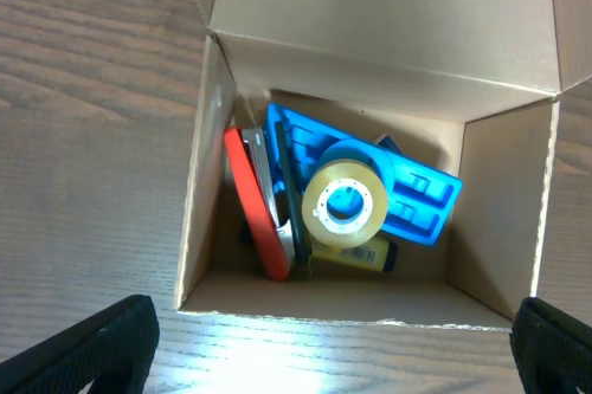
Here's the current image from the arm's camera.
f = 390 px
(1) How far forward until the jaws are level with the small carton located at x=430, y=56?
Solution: Approximately 14 cm.
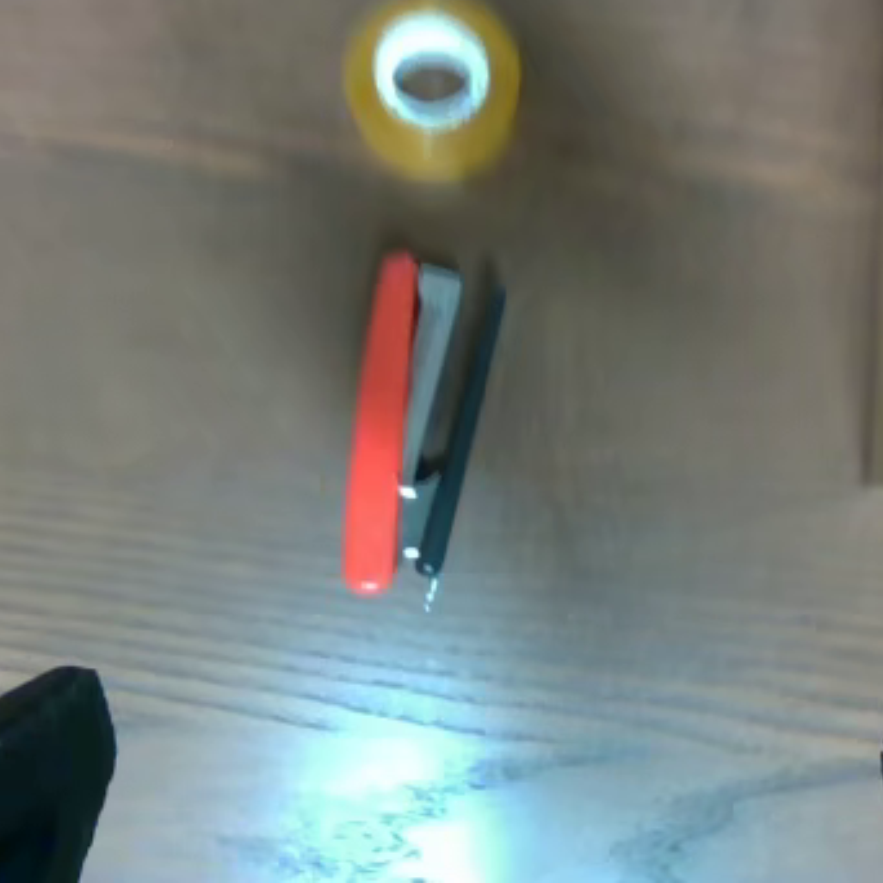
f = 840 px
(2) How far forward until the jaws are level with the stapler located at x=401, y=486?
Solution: Approximately 14 cm.
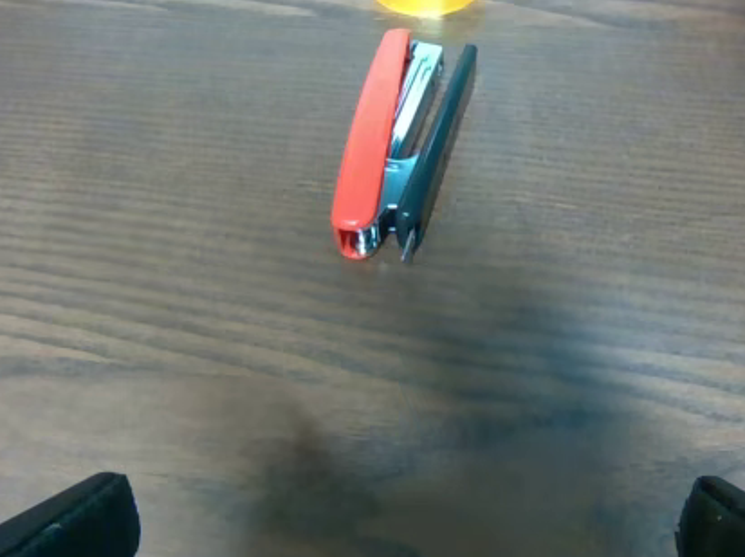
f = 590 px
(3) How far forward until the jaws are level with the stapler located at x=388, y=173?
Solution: Approximately 13 cm.
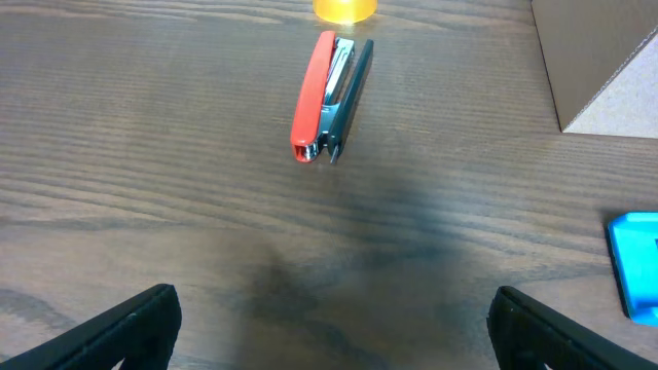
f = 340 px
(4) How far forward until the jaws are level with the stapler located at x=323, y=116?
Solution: Approximately 13 cm.
